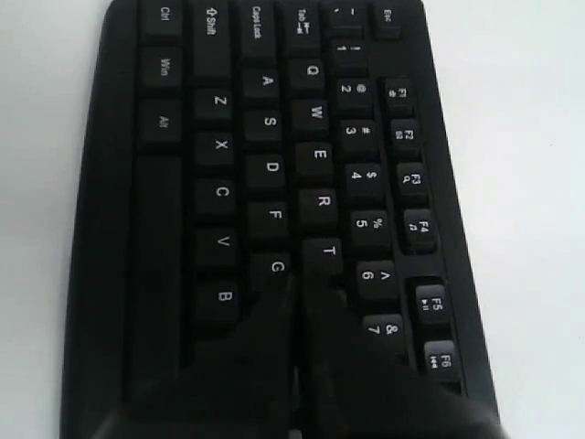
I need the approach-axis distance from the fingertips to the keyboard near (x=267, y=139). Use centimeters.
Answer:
Something like 7.0 centimeters.
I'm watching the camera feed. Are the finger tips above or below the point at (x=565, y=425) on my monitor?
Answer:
The finger tips appear above the point at (x=565, y=425) in the camera image.
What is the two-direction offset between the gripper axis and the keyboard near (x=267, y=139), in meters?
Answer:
The gripper should go 0.010 meters left and 0.035 meters up.
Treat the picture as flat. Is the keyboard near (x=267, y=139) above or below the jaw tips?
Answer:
In the picture, the keyboard near (x=267, y=139) is above the jaw tips.
